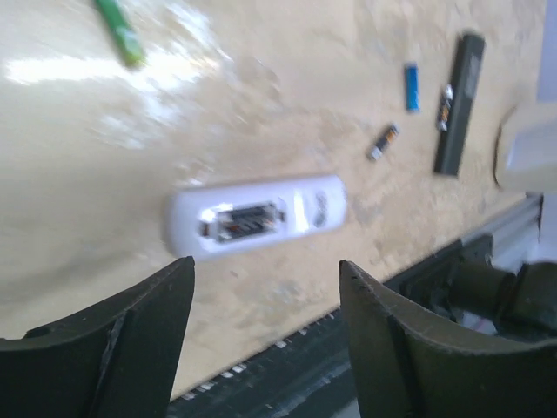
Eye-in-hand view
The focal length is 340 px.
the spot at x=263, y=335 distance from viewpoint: 27 cm
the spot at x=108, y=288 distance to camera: 20 cm
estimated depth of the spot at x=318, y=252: 29 cm
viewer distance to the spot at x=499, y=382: 4 cm
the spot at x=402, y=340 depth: 7 cm
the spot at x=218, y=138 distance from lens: 22 cm
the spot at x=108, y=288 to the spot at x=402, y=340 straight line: 18 cm
